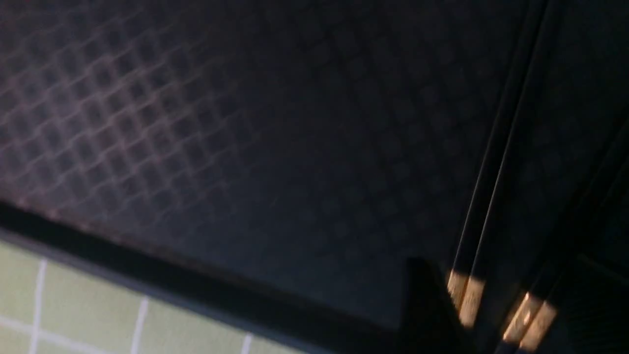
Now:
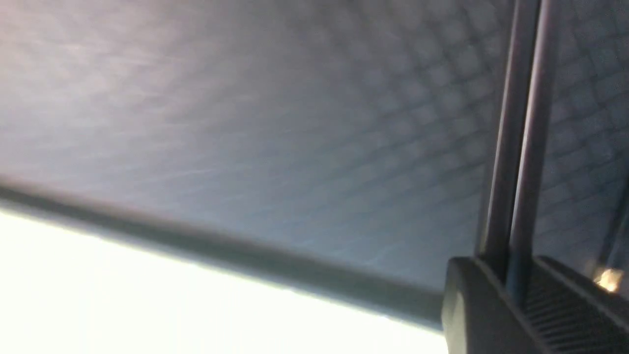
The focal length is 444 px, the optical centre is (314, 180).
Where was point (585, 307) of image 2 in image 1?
on the gripper
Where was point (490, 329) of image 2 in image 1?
on the gripper
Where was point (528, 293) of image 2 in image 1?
on the gripper
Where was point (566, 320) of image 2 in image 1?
on the gripper
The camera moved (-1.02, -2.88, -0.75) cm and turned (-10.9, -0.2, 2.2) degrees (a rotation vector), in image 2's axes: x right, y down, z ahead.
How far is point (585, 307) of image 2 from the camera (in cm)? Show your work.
Match in image 1: it moves with the camera, so can't triangulate
Estimated depth ≈ 9.4 cm
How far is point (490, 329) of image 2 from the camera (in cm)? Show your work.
Match in image 1: it moves with the camera, so can't triangulate
Estimated depth ≈ 8.8 cm
